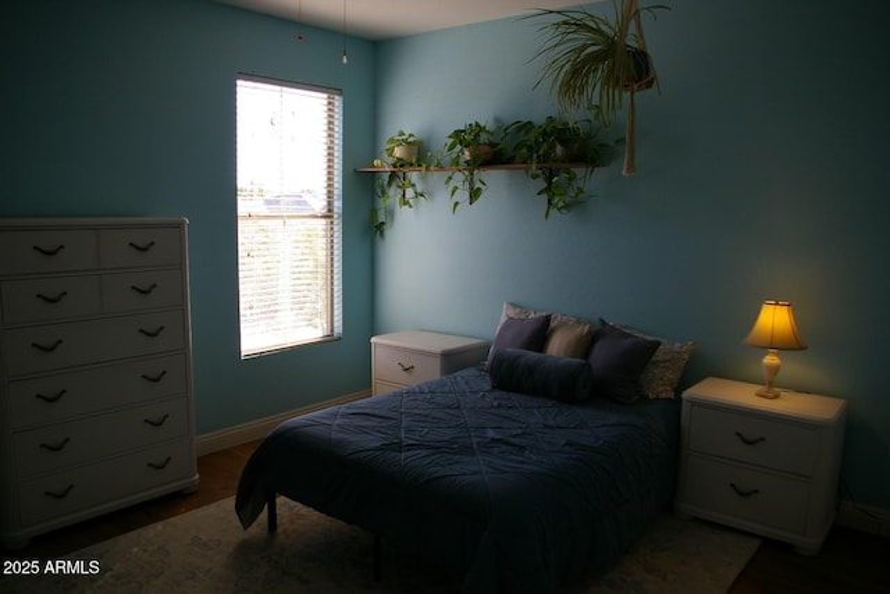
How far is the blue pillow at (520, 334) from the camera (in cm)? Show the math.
Opposite edges: (491, 358), (550, 315)
True size ≈ 41.1 cm
Apparent size = √((550 − 491)² + (358 − 315)²) = 73 px
Focal length ≈ 700 px
Depth = focal length × true size / apparent size = 700 × 41.1 / 73 = 394.1 cm
